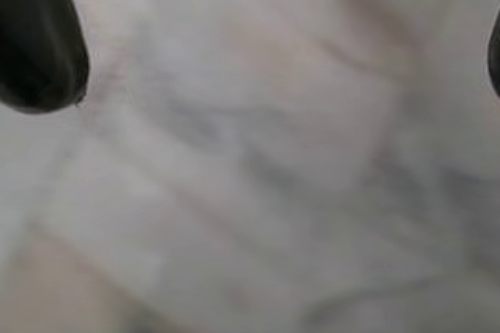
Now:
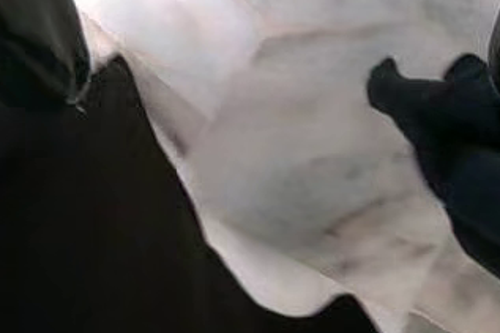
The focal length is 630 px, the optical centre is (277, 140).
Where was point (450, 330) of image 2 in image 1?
out of view
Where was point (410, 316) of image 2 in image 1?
out of view
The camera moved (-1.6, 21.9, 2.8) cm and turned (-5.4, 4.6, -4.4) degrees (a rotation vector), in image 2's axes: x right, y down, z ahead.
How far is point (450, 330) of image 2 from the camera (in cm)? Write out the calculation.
Same point in image 1: out of view, so can't triangulate
Depth ≈ 82.5 cm
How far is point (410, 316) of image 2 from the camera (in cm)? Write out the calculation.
Same point in image 1: out of view, so can't triangulate
Depth ≈ 80.8 cm
